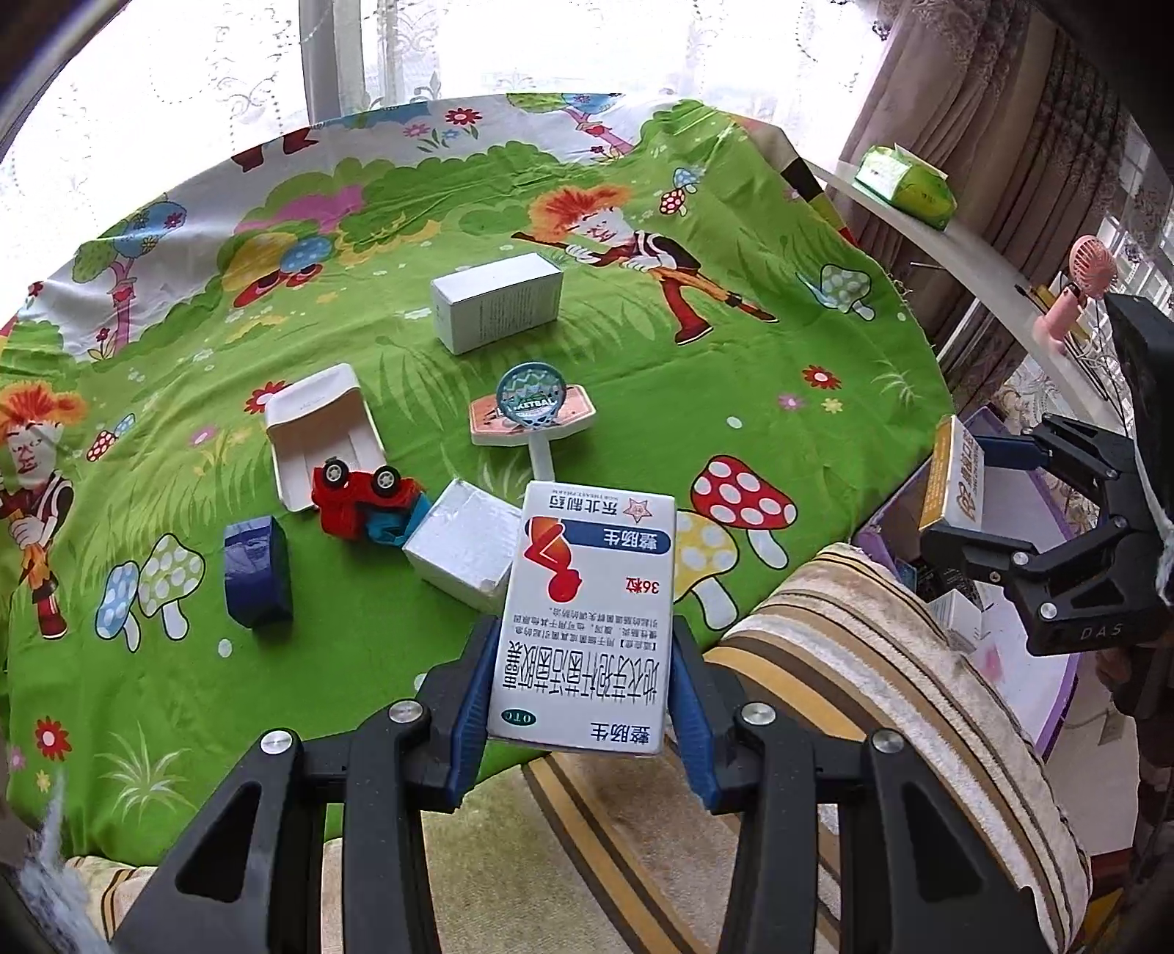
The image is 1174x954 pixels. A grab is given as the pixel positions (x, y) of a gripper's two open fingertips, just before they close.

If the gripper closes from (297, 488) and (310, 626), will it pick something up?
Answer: No

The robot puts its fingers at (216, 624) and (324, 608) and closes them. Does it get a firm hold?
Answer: Yes

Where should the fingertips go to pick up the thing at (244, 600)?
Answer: [[253, 514], [267, 653]]

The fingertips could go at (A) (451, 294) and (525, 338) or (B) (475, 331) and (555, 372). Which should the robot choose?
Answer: A

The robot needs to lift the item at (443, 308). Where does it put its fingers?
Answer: [[426, 304], [484, 354]]

